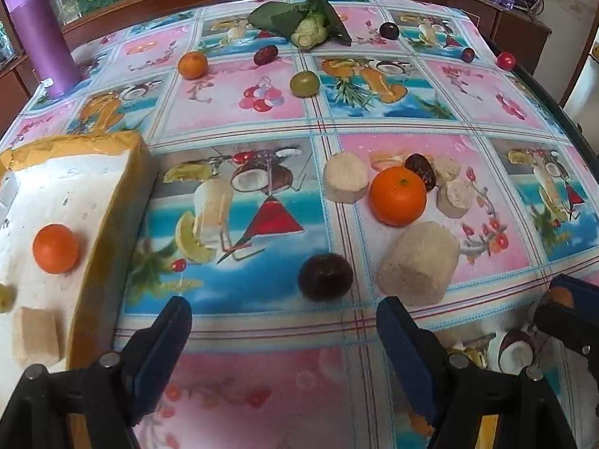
If this photo were flipped upside down, would the beige chunk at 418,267 appear above the green fruit at 304,85? yes
Would the beige chunk have to move leftward in the picture to reach its centre? yes
If I want to set a napkin beside the beige chunk on the side facing the green fruit at 304,85, which side of the beige chunk is that in the image, right or left? left
Suppose a radar at the camera lens pinged once. Would the echo off the beige chunk arrive before the echo off the green fruit at 304,85? yes
